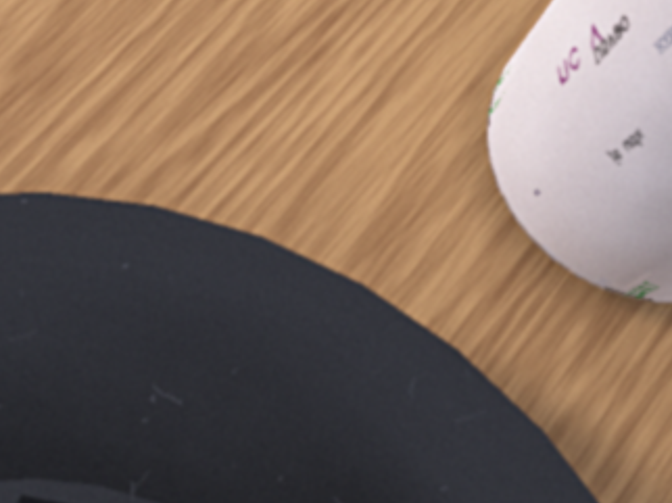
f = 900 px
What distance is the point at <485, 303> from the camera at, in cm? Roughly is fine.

About 18cm.

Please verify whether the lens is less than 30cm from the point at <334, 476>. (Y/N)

Y.

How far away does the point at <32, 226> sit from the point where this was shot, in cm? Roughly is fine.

About 15cm.

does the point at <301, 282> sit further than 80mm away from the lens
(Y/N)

Y.

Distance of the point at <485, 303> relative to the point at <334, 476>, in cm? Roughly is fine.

About 5cm.

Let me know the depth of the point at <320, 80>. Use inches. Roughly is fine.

About 8in.

